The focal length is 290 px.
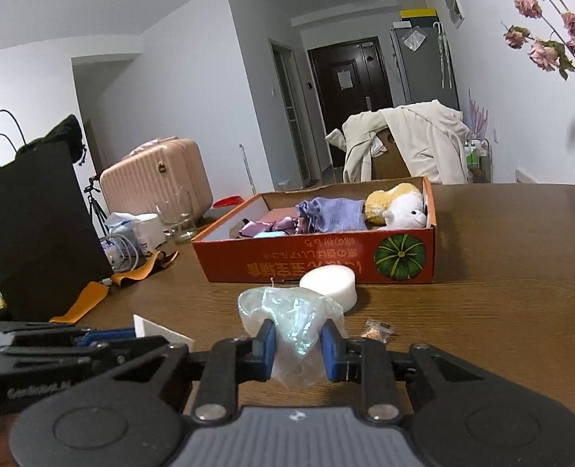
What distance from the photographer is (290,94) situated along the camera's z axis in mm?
3729

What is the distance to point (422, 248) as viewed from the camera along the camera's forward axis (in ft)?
0.932

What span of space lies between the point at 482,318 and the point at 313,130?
441.0 cm

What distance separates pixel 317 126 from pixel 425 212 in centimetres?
438.3

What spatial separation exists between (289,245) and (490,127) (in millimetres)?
1888

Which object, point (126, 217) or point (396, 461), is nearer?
point (396, 461)

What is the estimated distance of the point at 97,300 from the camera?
1.547 feet

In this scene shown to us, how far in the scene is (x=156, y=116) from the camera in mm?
3109

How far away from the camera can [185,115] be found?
2.986 m

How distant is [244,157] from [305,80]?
6.795 ft

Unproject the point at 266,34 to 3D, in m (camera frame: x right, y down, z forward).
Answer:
(-0.278, -2.446, 3.005)

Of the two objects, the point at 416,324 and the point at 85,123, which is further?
the point at 85,123

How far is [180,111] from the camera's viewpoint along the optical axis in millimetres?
2981

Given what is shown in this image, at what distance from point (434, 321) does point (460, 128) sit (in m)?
0.972

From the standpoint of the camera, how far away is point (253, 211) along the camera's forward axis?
559mm

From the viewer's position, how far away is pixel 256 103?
9.054 feet

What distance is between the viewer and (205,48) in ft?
8.448

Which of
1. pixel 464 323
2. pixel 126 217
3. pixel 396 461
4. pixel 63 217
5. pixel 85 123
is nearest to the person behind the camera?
pixel 396 461

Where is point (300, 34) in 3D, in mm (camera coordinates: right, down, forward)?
(178, -3322, 4062)

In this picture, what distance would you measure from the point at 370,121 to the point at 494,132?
3.361ft

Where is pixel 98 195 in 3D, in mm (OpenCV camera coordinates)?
(-1718, -380, 2275)

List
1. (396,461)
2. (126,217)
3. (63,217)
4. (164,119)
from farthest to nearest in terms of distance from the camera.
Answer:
1. (164,119)
2. (126,217)
3. (63,217)
4. (396,461)

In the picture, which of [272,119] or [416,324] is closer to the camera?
[416,324]
